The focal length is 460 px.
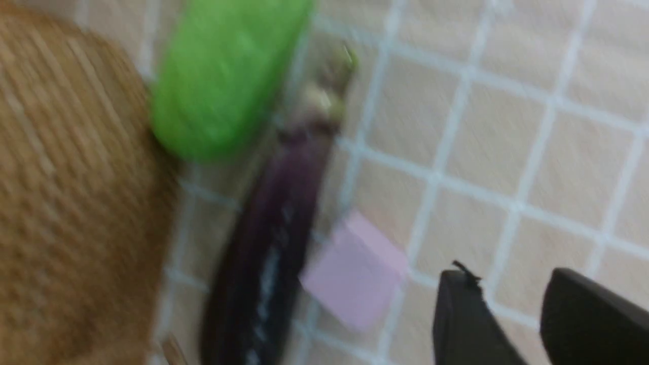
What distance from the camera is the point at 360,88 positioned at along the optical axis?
0.746 feet

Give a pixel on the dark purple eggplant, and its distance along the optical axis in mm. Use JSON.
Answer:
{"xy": [268, 253], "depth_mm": 196}

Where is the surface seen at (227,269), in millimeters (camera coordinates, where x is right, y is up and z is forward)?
(-43, -35, 197)

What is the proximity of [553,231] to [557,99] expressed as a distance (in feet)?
0.201

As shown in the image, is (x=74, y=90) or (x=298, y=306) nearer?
(x=74, y=90)

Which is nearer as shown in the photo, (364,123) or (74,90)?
(74,90)

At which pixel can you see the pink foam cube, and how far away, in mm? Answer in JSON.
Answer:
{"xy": [355, 270], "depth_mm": 197}

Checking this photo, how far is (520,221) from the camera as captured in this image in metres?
0.218

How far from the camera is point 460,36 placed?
21.6cm

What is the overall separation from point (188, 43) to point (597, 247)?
0.665 ft

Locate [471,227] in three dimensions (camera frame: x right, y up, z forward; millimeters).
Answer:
(70, -19, 223)

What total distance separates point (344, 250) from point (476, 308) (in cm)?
10.3

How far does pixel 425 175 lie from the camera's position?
0.739 feet

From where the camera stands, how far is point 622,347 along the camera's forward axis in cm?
8.6

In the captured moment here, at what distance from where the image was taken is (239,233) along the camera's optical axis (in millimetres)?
197

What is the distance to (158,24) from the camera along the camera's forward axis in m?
0.244

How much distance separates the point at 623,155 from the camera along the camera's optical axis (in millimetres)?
207

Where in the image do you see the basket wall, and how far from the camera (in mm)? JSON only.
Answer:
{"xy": [65, 192], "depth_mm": 162}

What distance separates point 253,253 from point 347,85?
0.086m
